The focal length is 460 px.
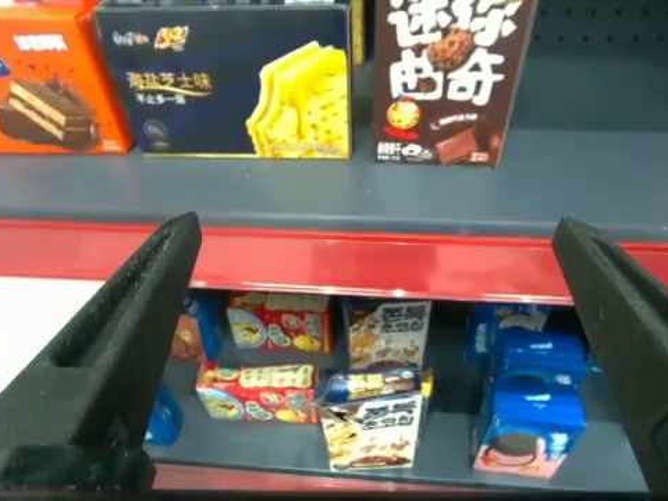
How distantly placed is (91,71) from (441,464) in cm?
55.3

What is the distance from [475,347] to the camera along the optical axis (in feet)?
2.107

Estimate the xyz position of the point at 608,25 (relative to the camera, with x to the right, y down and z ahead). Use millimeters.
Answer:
(273, -223, 454)

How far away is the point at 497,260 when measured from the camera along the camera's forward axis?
27.4 centimetres

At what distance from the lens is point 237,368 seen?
56.7 centimetres

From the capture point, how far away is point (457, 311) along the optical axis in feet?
2.333

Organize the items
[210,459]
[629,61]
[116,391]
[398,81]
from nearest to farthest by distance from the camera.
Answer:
[116,391] → [398,81] → [629,61] → [210,459]

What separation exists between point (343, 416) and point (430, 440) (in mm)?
180

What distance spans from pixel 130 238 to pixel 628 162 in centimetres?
34.8

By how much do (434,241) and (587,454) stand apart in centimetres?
48.6

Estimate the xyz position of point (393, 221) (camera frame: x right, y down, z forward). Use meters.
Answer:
(0.036, -0.018, 0.282)

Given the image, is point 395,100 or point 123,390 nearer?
point 123,390

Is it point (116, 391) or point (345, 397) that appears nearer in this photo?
point (116, 391)

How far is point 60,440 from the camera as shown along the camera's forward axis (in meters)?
0.065

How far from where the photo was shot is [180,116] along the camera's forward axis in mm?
319

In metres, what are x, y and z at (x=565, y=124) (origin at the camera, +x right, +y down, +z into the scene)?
(0.187, -0.102, 0.369)

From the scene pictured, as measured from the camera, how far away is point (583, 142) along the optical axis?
349mm

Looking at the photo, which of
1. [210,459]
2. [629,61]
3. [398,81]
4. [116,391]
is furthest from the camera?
[210,459]

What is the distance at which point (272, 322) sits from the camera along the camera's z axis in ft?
2.087

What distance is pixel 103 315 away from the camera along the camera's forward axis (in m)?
0.088

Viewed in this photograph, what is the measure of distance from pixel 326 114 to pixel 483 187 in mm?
116

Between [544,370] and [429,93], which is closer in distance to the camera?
[429,93]

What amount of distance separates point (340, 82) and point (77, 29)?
0.166m
